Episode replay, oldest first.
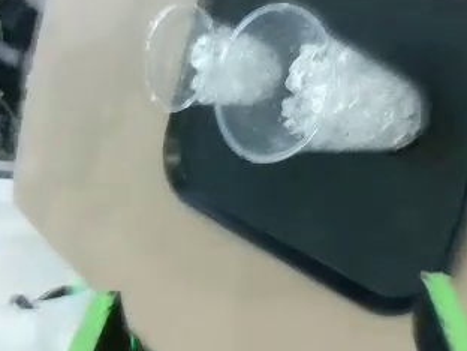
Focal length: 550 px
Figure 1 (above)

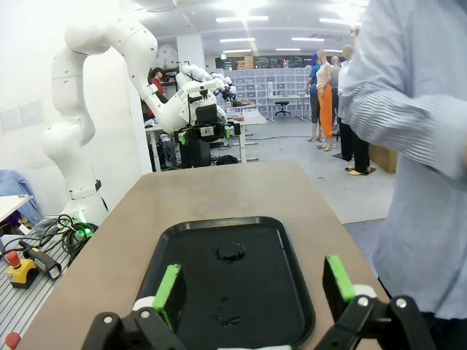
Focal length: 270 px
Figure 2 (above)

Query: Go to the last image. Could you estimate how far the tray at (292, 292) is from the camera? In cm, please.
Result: roughly 36.4 centimeters
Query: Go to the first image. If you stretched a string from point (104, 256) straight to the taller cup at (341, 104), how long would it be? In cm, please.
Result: roughly 60.1 centimeters
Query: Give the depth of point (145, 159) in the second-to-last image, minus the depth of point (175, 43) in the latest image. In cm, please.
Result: -484.0 centimeters
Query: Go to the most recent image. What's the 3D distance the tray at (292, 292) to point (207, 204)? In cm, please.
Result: roughly 37.3 centimeters
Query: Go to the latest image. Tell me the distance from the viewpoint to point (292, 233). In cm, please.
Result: roughly 51.6 centimeters
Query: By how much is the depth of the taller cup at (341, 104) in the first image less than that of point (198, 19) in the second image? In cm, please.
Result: 438.0 centimeters
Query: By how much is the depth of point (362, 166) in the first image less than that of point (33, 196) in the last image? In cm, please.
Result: 160.9 centimeters
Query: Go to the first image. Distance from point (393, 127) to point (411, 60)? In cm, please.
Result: roughly 8.1 centimeters
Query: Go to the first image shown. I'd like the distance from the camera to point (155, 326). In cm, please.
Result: roughly 71.2 centimeters
